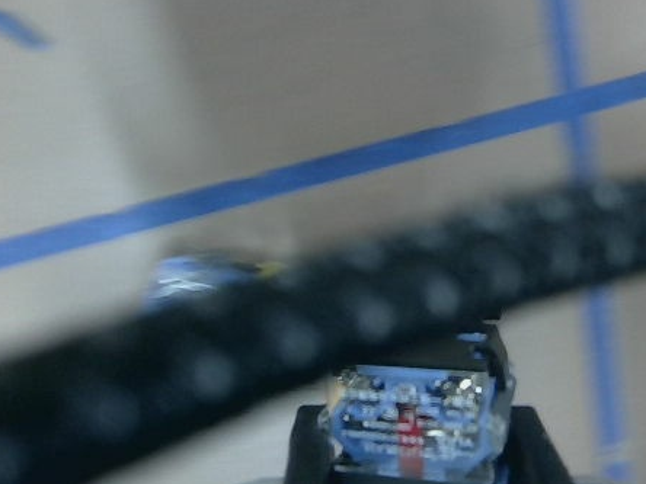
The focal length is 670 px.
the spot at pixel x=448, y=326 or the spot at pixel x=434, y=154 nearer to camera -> The spot at pixel x=448, y=326
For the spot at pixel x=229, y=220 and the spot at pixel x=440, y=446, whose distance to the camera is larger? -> The spot at pixel x=229, y=220
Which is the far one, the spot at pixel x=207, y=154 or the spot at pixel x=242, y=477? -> The spot at pixel x=242, y=477
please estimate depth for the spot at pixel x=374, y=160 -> 9.8 in
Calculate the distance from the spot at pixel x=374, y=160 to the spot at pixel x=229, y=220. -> 2.3 in
